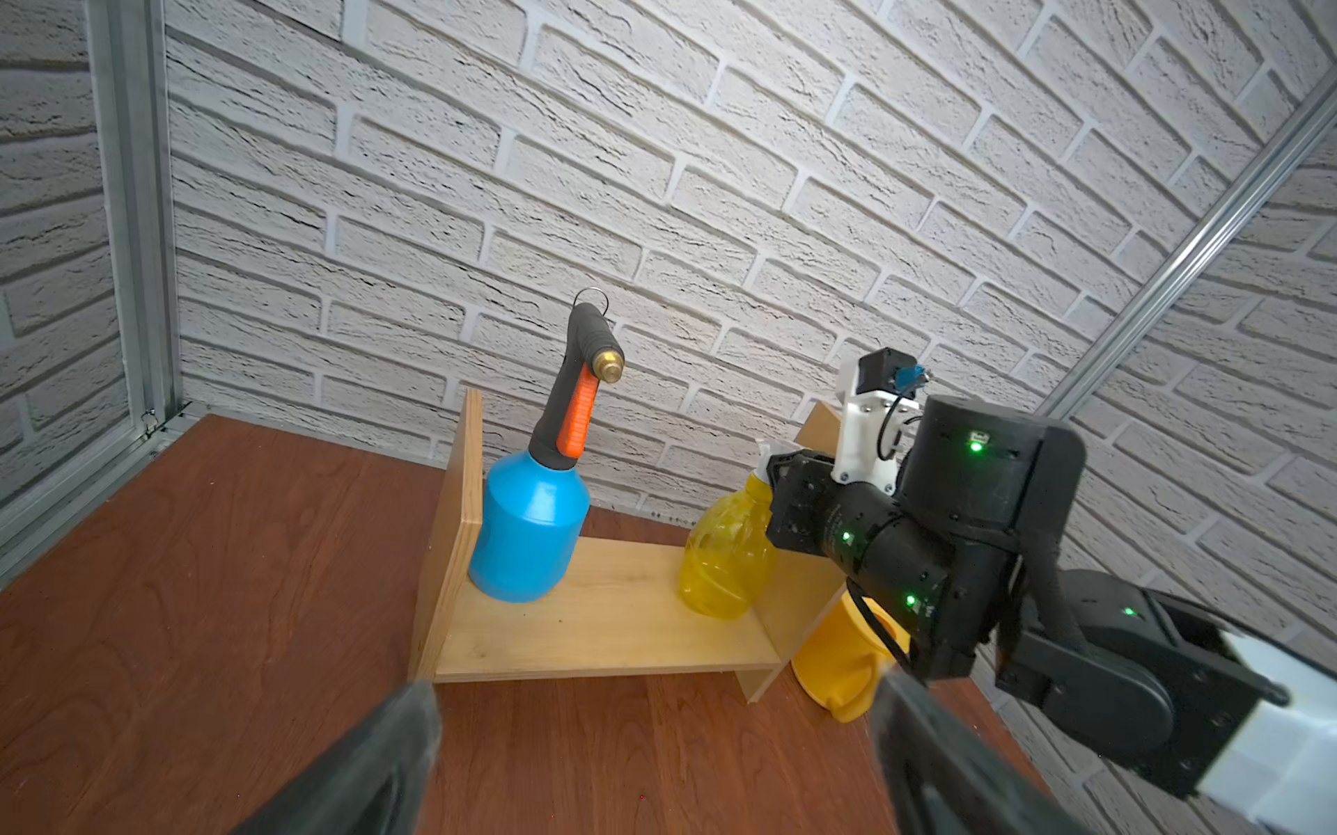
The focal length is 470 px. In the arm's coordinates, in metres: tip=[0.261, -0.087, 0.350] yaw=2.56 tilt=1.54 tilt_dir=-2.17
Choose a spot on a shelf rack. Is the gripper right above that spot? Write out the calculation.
Shelf rack: at (615, 621)
Where the gripper would land: below the picture
Offset right in the picture: about 0.073 m
Offset up in the picture: about 0.249 m
Picture right, in the arm's axes = (cos(yaw), sin(yaw)) = (cos(2.56), sin(2.56)) = (-0.836, 0.549)
Picture up, in the arm's axes = (-sin(yaw), cos(yaw)) = (-0.549, -0.836)
Move = offset right * picture right + offset up * picture up = 0.073 * (-0.836, 0.549) + 0.249 * (-0.549, -0.836) = (-0.198, -0.168) m
Goal = tip + move = (0.261, -0.087) + (-0.198, -0.168) = (0.063, -0.255) m
Distance to move = sqrt((-0.198)^2 + (-0.168)^2) = 0.260 m
Lined up (within 0.02 m)? 0.260 >= 0.02, so no
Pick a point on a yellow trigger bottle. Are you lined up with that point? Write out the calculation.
Yellow trigger bottle: at (723, 557)
Where the gripper would land: below the picture
Offset right in the picture: about 0.144 m
Offset up in the picture: about 0.271 m
Picture right, in the arm's axes = (cos(yaw), sin(yaw)) = (cos(2.56), sin(2.56)) = (-0.836, 0.549)
Picture up, in the arm's axes = (-sin(yaw), cos(yaw)) = (-0.549, -0.836)
Move = offset right * picture right + offset up * picture up = 0.144 * (-0.836, 0.549) + 0.271 * (-0.549, -0.836) = (-0.269, -0.148) m
Goal = tip + move = (0.261, -0.087) + (-0.269, -0.148) = (-0.008, -0.235) m
Distance to move = sqrt((-0.269)^2 + (-0.148)^2) = 0.307 m
Lined up (within 0.02 m)? 0.307 >= 0.02, so no
